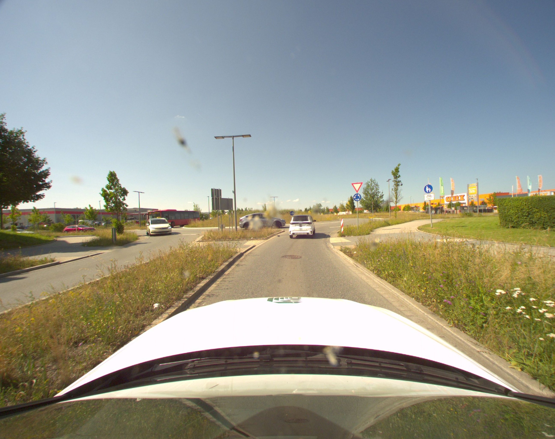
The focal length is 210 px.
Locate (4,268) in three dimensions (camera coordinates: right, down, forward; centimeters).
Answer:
(-950, 169, 712)

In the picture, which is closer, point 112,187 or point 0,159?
point 0,159

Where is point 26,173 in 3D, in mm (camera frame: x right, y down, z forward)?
(-15906, -2740, 12944)

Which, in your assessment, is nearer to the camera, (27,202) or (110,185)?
(27,202)

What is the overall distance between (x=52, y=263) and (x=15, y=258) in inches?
67.2

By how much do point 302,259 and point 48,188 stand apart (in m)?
18.8

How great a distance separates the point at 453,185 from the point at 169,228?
208 ft

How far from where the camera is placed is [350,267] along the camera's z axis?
5984 mm

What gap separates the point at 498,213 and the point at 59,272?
2083 centimetres

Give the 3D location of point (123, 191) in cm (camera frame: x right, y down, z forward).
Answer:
(-1524, -252, 2000)

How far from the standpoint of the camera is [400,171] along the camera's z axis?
23.0 metres

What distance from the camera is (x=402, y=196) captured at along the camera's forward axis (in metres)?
23.1

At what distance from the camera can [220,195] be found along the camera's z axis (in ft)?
51.2

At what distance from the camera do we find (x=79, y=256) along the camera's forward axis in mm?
9727

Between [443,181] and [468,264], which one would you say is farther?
[443,181]

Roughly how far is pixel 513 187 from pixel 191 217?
69.7 metres

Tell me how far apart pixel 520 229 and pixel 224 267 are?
14015mm

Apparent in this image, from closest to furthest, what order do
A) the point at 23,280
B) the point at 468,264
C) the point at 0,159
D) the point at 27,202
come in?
the point at 468,264
the point at 23,280
the point at 0,159
the point at 27,202

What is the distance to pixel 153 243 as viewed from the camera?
44.7ft

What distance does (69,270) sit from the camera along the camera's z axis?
275 inches

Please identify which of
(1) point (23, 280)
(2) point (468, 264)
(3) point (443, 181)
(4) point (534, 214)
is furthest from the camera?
(3) point (443, 181)

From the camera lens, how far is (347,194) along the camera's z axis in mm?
15670

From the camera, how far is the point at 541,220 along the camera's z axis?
978 cm
